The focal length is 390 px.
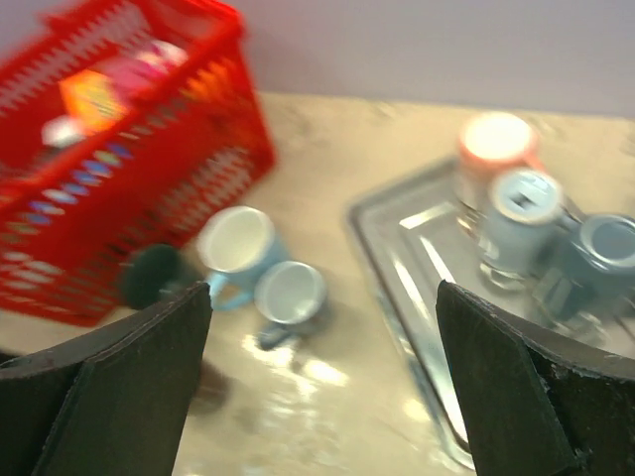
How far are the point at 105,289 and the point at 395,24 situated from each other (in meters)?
0.535

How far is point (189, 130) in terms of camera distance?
1.519 feet

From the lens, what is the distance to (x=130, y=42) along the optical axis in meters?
0.624

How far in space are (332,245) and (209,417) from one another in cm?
25.8

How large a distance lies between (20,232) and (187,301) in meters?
0.384

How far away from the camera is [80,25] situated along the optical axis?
0.568m

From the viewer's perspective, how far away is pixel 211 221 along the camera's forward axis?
0.594 meters

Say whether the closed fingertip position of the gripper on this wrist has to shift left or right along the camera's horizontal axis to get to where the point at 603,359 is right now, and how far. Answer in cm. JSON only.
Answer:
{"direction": "right", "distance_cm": 5.5}

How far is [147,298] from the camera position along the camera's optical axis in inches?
19.93

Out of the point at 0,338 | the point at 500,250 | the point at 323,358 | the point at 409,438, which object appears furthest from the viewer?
the point at 0,338

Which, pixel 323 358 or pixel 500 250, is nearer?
pixel 500 250

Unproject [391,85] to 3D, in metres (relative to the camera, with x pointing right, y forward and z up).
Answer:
(0.105, 0.616, 0.251)

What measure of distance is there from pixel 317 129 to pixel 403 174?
17.8 centimetres

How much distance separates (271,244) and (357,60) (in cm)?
35.3

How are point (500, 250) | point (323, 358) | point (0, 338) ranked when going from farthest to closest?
point (0, 338), point (323, 358), point (500, 250)

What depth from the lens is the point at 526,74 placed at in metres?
0.518

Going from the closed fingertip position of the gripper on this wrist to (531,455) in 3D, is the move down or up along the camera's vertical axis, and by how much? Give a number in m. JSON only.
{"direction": "down", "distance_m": 0.026}

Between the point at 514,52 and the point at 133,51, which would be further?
the point at 133,51

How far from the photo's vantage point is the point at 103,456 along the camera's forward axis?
0.260 feet

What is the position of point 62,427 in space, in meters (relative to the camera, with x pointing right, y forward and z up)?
(-0.045, 0.066, -0.032)

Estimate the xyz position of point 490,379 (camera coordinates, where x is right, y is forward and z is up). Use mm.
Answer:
(42, 99, -35)

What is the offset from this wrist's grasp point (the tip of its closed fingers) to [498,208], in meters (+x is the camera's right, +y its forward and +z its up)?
(0.174, 0.237, 0.053)

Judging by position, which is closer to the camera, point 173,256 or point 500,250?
point 500,250

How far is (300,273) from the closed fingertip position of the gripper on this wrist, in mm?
279

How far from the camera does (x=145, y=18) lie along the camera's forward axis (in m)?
0.617

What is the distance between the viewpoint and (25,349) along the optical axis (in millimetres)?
570

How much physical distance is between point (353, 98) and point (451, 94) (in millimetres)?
163
